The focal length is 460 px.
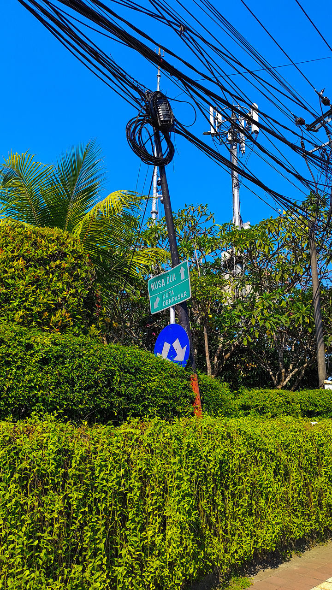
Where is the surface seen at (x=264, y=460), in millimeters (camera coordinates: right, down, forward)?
(1037, 1747, 4895)

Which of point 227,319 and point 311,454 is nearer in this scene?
point 311,454

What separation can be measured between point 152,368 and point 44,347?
1440 millimetres

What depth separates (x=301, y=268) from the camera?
1305 cm

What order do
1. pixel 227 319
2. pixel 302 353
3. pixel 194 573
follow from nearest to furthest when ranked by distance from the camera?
pixel 194 573 → pixel 227 319 → pixel 302 353

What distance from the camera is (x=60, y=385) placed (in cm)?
497

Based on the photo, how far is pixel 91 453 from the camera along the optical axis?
338 cm

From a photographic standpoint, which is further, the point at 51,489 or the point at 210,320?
the point at 210,320

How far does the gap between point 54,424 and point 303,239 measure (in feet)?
35.8

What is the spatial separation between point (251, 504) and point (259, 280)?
28.8 feet

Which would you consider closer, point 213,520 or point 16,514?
point 16,514

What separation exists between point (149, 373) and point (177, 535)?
2.26 meters

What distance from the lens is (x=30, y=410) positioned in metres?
4.76

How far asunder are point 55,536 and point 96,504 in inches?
13.9

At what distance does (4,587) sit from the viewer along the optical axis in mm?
2840

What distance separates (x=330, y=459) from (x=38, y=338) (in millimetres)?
3901

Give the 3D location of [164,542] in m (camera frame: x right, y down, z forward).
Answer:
(-0.01, 1.94, 3.65)

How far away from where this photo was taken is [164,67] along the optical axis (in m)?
6.23

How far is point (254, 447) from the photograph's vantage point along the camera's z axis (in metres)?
4.83

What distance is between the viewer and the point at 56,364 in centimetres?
502

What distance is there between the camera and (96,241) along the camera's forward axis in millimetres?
8039

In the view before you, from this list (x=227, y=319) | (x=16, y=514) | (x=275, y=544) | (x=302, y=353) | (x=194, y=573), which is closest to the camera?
(x=16, y=514)

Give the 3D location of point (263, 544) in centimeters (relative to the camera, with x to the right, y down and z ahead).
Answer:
(99, 251, 468)
